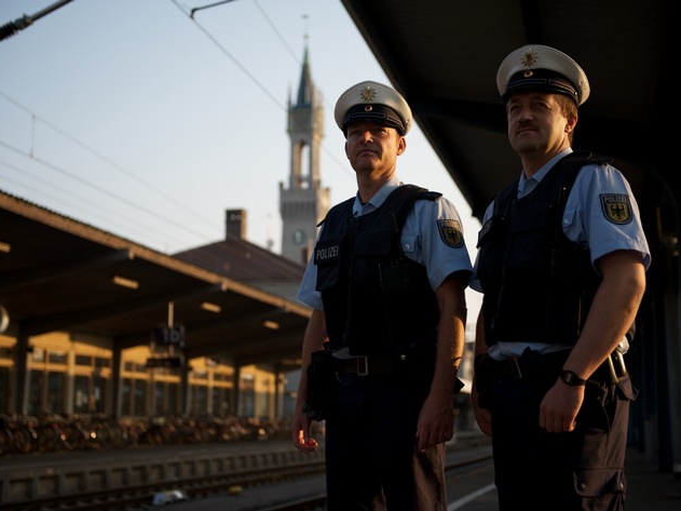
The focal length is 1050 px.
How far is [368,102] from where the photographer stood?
4.11m

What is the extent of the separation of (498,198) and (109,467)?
15.3 meters

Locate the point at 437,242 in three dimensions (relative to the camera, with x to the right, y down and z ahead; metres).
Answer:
(0.35, -0.05, 3.82)

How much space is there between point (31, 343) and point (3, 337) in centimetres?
129

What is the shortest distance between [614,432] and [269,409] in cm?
4772

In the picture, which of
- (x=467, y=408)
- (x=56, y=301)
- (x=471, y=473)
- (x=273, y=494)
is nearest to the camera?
(x=273, y=494)

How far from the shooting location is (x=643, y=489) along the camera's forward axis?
14.9m

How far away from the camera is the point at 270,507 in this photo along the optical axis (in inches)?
547

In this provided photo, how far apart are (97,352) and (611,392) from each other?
30.9 metres

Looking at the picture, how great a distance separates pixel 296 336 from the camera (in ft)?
131

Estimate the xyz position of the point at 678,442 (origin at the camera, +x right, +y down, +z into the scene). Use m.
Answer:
(5.55, 3.07, 17.32)

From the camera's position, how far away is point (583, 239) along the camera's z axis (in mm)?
3216

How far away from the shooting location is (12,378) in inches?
1081

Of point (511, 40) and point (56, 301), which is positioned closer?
point (511, 40)

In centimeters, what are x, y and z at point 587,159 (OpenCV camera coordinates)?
(79, -31, 335)

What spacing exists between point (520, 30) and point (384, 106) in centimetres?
690

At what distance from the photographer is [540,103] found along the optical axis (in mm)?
3416

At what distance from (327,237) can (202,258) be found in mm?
68436

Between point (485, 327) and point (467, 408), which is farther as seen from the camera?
point (467, 408)

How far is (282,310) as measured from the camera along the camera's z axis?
3360 centimetres

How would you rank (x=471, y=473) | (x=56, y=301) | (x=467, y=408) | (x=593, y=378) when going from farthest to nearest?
1. (x=467, y=408)
2. (x=56, y=301)
3. (x=471, y=473)
4. (x=593, y=378)

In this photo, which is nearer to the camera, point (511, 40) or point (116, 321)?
point (511, 40)

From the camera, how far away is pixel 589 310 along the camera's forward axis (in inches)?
121
